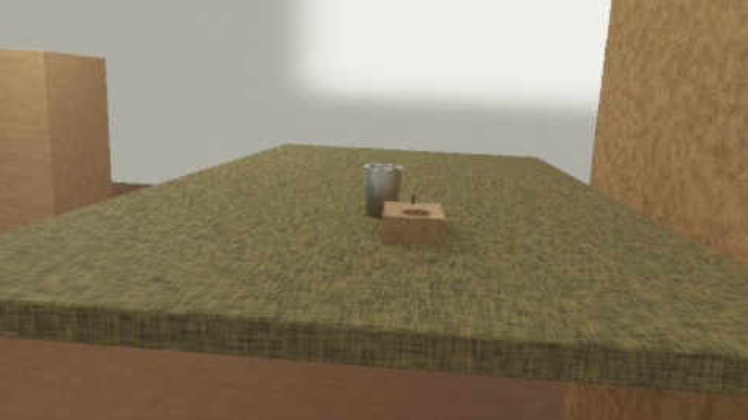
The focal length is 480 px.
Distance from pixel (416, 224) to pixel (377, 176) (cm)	11.3 cm
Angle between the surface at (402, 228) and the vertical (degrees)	0 deg
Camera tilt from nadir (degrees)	77 deg
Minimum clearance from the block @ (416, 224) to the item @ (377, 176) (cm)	2.2 cm
